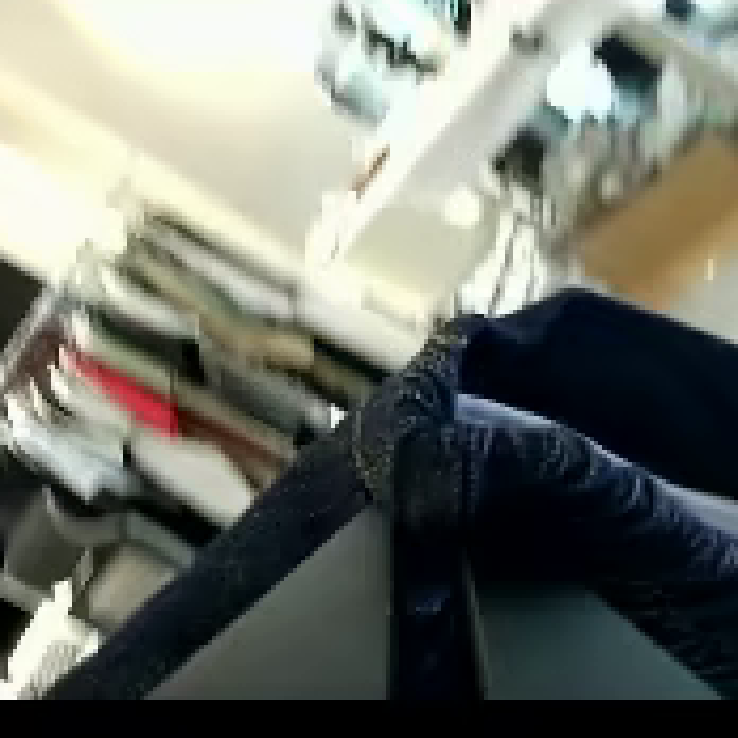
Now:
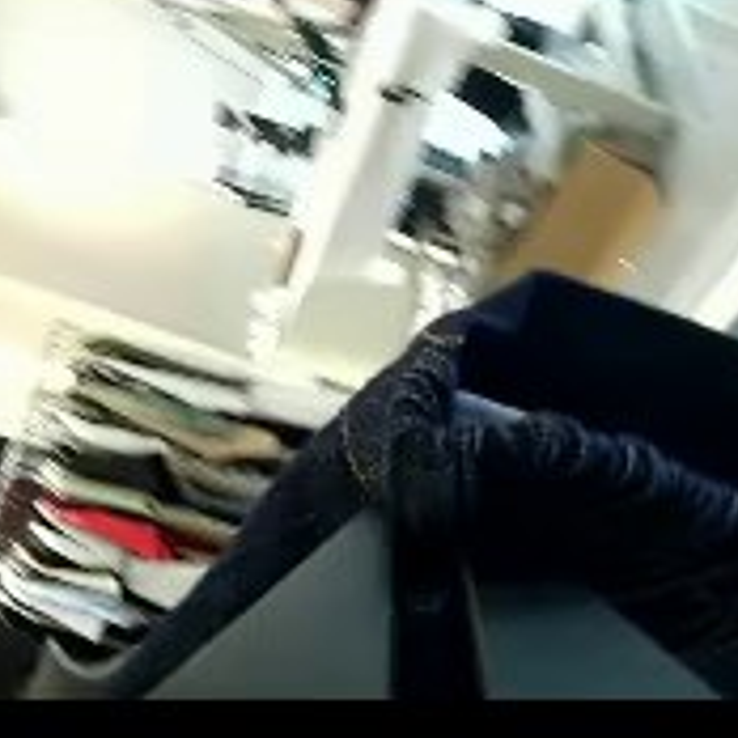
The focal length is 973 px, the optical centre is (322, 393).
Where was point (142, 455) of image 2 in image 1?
[175, 338]
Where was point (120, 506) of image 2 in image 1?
[142, 377]
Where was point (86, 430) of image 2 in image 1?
[125, 299]
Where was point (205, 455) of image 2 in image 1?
[238, 349]
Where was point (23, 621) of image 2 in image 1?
[21, 468]
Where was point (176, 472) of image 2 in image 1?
[205, 357]
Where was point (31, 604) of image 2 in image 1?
[32, 454]
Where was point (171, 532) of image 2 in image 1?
[186, 421]
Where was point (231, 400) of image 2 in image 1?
[274, 302]
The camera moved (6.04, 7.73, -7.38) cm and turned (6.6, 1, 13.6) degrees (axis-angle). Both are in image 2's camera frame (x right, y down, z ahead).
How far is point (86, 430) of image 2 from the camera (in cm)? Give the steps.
Match in image 1: (125, 299)
Lens distortion: small
Without the rotation = (125, 299) rotated by (-6.6, -1, -13.6) degrees = (104, 461)
Parallax in y = 461 - 430 = 31 px
Pixels from centre = 461 - 393 = 68 px
Depth = (focal length * move down - pixels from centre * move ahead) / parallax = (973 * 7.73 - 68 * (-7.38)) / 31 = (7521.29 - (-501.84)) / 31 = 8023.13 / 31 = 258.8 cm
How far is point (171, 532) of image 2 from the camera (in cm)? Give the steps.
Match in image 1: (186, 421)
Lens distortion: small
Without the rotation = (186, 421) rotated by (-6.6, -1, -13.6) degrees = (191, 567)
Parallax in y = 567 - 532 = 35 px
Pixels from centre = 567 - 393 = 174 px
Depth = (focal length * move down - pixels from centre * move ahead) / parallax = (973 * 7.73 - 174 * (-7.38)) / 35 = (7521.29 - (-1284.12)) / 35 = 8805.41 / 35 = 251.6 cm
